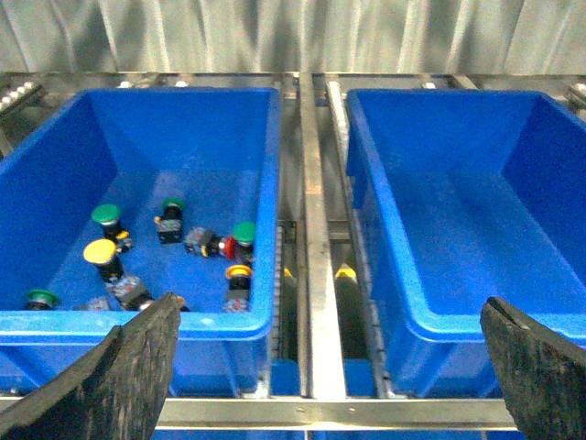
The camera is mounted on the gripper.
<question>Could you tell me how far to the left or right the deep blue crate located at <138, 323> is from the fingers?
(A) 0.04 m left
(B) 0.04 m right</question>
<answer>A</answer>
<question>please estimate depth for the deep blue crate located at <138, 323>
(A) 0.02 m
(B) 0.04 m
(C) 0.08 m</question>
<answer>C</answer>
